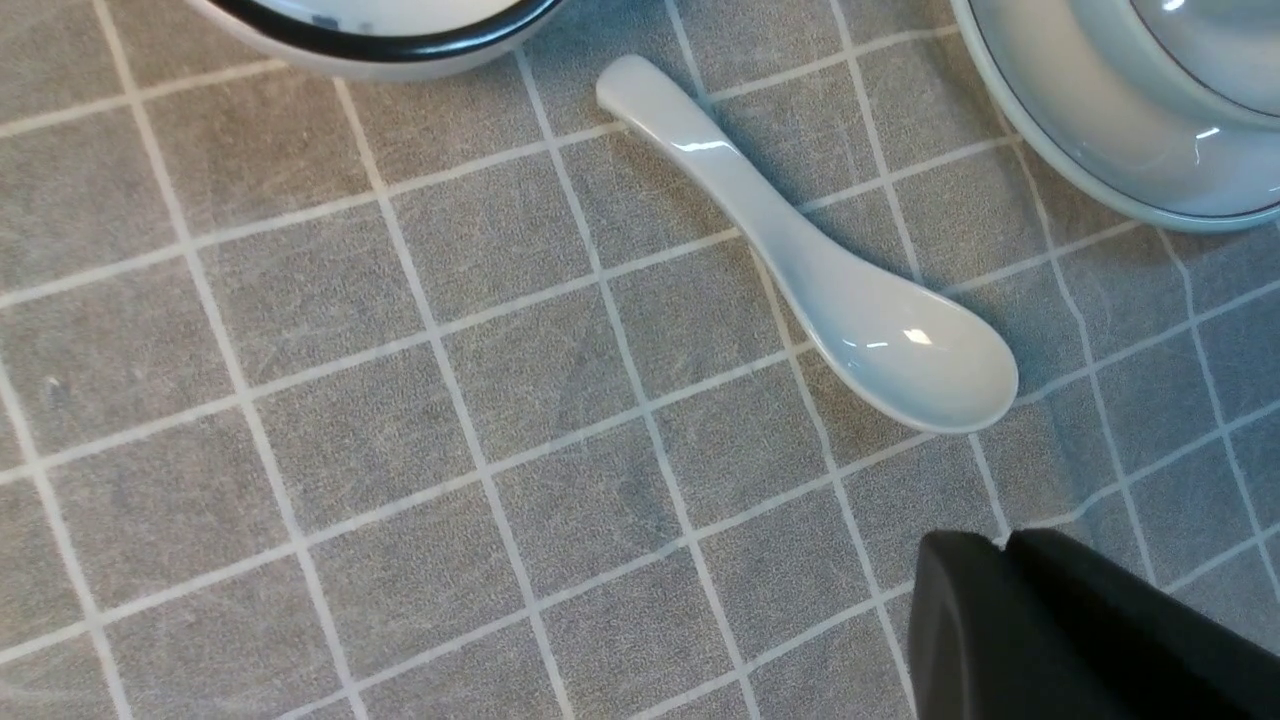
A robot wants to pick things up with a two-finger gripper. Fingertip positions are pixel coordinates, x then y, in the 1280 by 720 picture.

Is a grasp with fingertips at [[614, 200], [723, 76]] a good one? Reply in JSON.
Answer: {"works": false, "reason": "off_balance"}

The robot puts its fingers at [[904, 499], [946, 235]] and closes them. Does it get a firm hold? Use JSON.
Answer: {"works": true}

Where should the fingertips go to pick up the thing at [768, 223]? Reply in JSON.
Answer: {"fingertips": [[737, 312], [819, 197]]}

